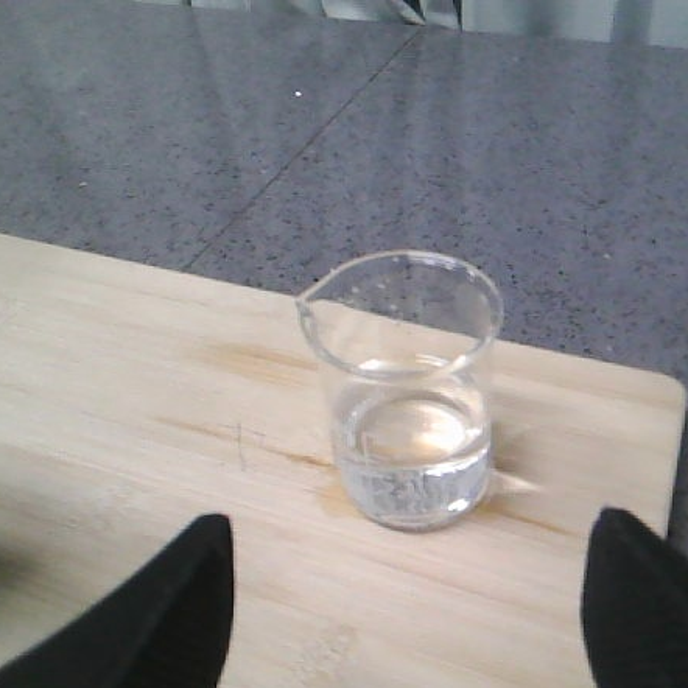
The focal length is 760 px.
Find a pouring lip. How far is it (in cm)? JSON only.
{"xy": [427, 257], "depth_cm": 19.7}
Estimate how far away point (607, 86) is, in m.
0.47
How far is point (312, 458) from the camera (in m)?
0.23
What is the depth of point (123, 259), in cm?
34.6
